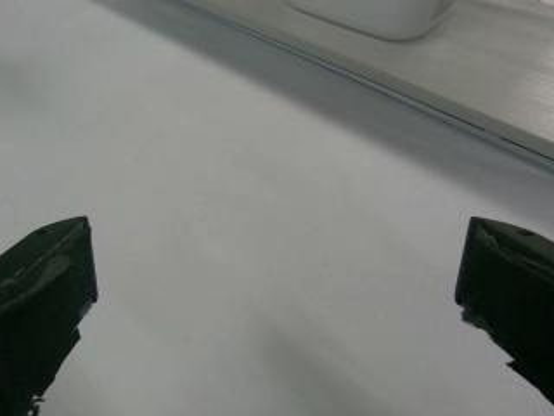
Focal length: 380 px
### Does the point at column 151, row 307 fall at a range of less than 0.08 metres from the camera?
no

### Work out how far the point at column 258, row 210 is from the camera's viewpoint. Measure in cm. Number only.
20.0

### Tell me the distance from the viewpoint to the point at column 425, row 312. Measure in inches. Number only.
6.7

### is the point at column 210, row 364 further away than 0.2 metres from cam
no

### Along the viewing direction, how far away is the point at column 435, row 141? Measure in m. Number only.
0.234

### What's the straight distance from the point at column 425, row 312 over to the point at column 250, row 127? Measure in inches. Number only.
5.7

